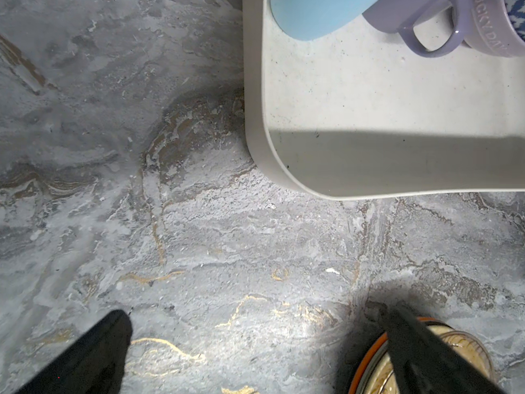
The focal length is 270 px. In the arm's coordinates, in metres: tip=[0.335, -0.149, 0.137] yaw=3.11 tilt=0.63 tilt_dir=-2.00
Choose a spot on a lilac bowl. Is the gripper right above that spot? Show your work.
Lilac bowl: at (487, 34)
Where the gripper would land: (213, 258)
Gap right in the image ≈ 0.260 m
Gap up in the image ≈ 0.194 m
Image right, in the arm's axes = (cos(yaw), sin(yaw)) = (cos(3.11), sin(3.11)) = (-1.000, 0.032)
Image up, in the arm's axes = (-sin(yaw), cos(yaw)) = (-0.032, -1.000)
Move = gap right × image right + gap up × image up = 0.260 × (-1.000, 0.032) + 0.194 × (-0.032, -1.000) = (-0.266, -0.186) m
Target = tip + move = (0.335, -0.149) + (-0.266, -0.186) = (0.069, -0.335) m
Length of the move = √((-0.266)² + (-0.186)²) = 0.325 m
Lined up (within 0.02 m)? 0.325 ≥ 0.02, so no
